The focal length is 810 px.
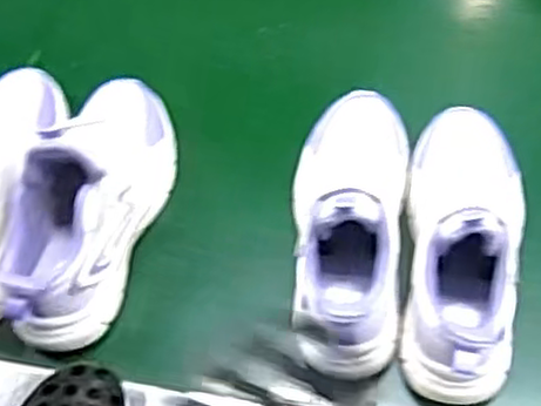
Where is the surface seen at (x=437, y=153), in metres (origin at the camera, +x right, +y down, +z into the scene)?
(0.140, -0.042, 0.678)

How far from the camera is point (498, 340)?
0.58 m

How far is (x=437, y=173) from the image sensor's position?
2.220 ft

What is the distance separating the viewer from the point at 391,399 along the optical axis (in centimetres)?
66.0

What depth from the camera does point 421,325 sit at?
60.7 cm

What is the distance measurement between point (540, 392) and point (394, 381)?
0.751 ft

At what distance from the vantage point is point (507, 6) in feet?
2.88

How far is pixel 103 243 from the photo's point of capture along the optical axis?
65.5cm

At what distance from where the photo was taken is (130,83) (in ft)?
2.44

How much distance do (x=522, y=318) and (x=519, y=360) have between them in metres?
0.04

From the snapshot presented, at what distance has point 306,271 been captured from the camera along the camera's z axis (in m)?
0.61

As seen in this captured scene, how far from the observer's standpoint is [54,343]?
663 millimetres

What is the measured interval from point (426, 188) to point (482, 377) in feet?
0.54

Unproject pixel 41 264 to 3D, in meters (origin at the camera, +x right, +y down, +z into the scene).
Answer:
(-0.193, 0.052, 0.700)

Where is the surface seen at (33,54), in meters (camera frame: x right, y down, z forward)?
(-0.243, -0.153, 0.846)

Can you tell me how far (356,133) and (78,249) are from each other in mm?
250
